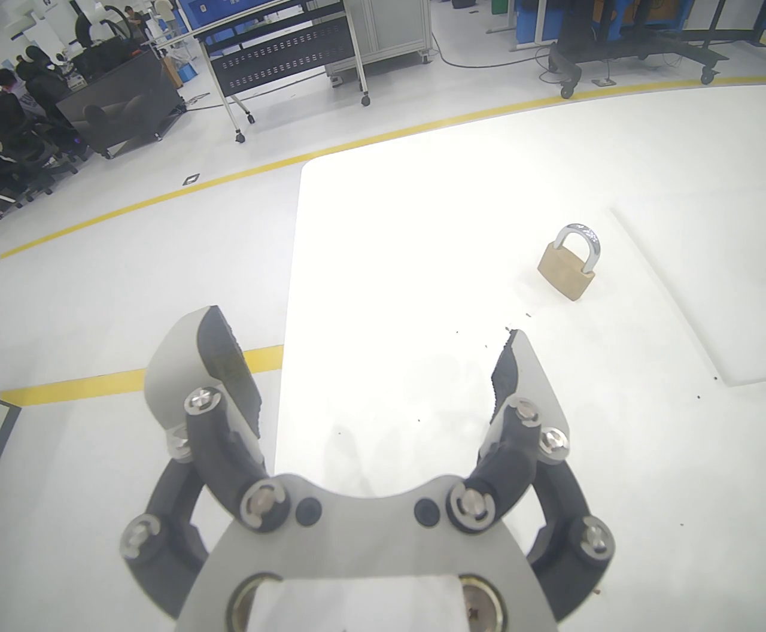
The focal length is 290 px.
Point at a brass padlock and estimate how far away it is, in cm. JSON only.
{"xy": [562, 269], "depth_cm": 23.9}
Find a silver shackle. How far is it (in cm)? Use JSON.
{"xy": [581, 229], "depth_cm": 20.8}
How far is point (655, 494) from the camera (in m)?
0.165
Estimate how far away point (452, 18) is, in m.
3.471
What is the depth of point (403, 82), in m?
2.428
